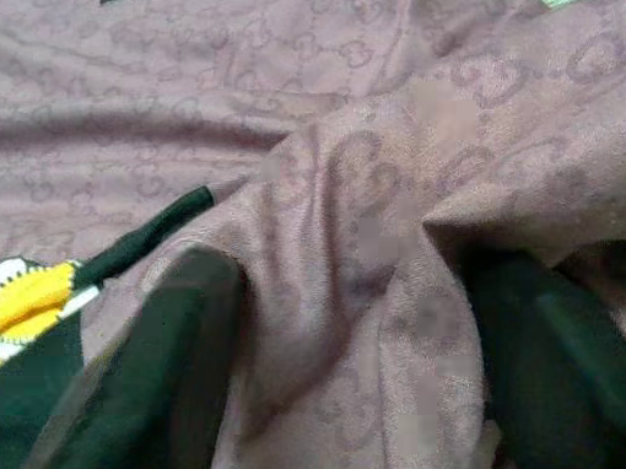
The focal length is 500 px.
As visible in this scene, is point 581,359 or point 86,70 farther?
point 86,70

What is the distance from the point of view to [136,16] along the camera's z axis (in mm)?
256

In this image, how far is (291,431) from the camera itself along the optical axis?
0.329 feet

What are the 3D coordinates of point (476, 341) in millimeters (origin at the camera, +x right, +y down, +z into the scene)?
(29, 19, 87)

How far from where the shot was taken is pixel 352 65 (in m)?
0.191

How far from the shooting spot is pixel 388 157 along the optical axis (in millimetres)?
100

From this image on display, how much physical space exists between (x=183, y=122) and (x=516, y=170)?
5.71 inches

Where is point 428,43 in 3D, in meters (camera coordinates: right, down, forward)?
(0.044, -0.072, 0.189)

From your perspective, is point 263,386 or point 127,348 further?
point 263,386

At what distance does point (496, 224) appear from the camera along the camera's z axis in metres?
0.080

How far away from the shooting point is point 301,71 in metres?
0.197

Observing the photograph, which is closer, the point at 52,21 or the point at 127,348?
the point at 127,348

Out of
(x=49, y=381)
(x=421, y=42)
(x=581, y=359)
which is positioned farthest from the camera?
(x=421, y=42)

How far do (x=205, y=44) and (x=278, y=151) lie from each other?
0.440 ft

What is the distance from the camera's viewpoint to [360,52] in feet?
0.640

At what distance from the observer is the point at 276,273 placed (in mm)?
98

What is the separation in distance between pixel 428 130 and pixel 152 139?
0.128 metres

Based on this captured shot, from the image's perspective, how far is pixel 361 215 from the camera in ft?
0.326

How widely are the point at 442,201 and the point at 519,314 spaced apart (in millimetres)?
22

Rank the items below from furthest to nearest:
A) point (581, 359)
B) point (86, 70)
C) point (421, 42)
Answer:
point (86, 70) > point (421, 42) > point (581, 359)

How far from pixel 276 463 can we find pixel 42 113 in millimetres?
189

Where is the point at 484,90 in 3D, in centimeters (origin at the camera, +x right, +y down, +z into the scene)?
(3.3, -2.8, 9.7)
